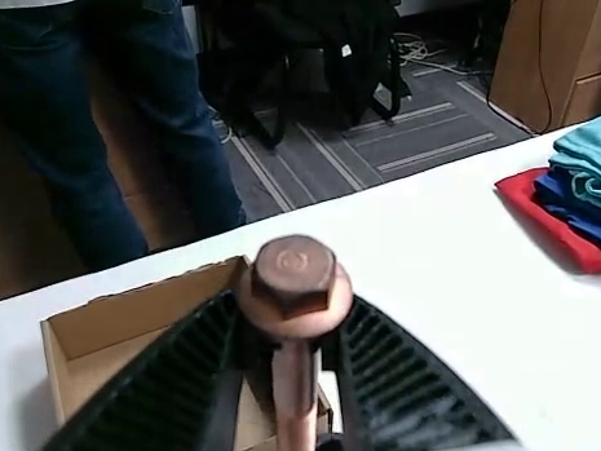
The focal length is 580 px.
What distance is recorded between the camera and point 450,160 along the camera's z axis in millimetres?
1883

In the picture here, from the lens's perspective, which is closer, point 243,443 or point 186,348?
point 186,348

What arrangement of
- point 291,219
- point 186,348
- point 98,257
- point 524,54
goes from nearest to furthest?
1. point 186,348
2. point 291,219
3. point 98,257
4. point 524,54

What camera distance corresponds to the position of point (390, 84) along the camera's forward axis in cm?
206.5

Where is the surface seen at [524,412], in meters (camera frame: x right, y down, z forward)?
(0.159, 0.133, 0.418)

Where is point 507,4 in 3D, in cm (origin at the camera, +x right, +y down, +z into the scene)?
(78.9, -84.3, 216.8)

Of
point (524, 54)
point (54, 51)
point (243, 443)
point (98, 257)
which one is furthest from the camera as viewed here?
point (524, 54)

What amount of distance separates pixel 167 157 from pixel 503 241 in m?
0.940

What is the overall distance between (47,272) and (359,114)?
1096 millimetres

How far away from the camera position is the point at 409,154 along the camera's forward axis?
191.1 centimetres

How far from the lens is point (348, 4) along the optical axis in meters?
1.820

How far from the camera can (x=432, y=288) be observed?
51.1cm

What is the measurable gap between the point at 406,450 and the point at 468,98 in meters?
2.254

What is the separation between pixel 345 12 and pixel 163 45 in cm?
88.1

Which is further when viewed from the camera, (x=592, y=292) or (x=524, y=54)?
(x=524, y=54)

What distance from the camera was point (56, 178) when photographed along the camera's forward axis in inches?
46.41

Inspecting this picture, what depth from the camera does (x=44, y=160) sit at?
3.760 feet

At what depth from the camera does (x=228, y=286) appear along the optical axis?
48.8cm

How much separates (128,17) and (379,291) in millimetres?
758

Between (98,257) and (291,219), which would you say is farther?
(98,257)

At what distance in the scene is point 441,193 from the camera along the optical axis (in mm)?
611

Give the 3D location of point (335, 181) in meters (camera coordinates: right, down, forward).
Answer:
(0.109, -0.137, 1.811)

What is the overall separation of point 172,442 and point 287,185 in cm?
171.5
